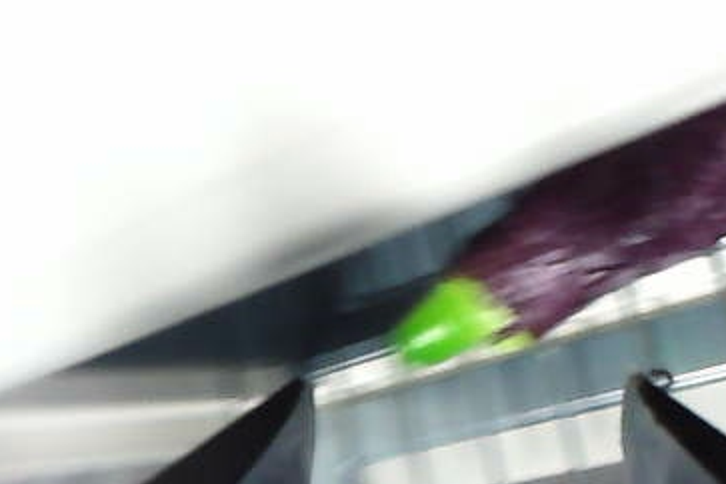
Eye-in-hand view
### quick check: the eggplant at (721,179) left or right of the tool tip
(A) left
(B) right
B

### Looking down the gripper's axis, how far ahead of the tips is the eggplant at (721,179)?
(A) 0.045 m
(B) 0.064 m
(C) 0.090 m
A

